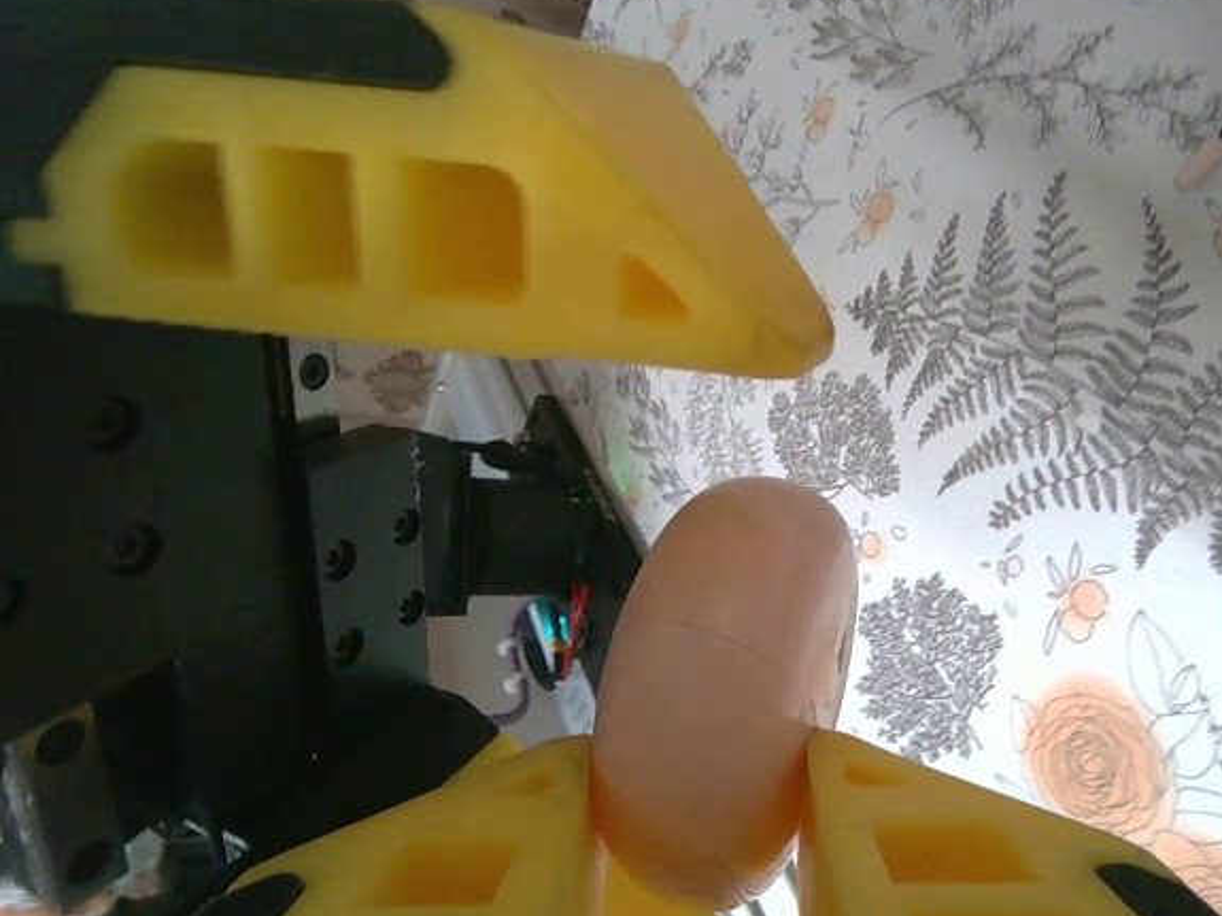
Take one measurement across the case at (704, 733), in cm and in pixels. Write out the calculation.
Real span ≈ 4.5 cm
Edge pixels: (651, 884), (793, 483)
Span in pixels = √((793 - 651)² + (884 - 483)²) = 425 px
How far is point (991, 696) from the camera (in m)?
0.248
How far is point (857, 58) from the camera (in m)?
0.317
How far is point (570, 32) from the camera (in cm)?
59.7
